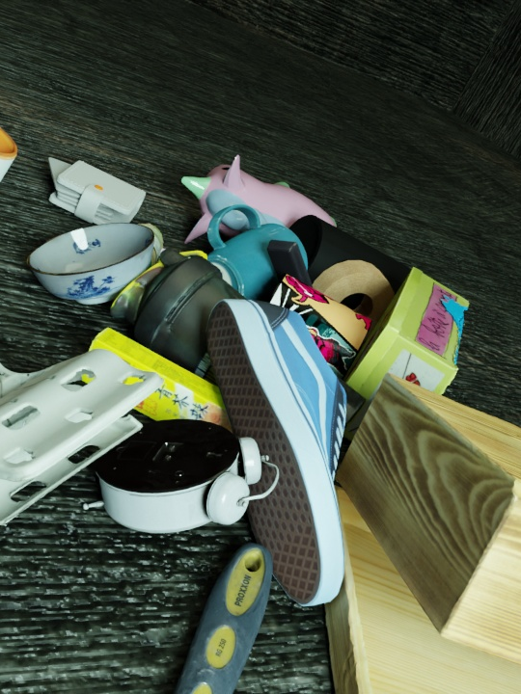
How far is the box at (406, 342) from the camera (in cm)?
87.5
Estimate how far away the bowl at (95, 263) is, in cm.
79.9
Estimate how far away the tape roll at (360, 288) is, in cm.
97.6
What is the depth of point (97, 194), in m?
0.974
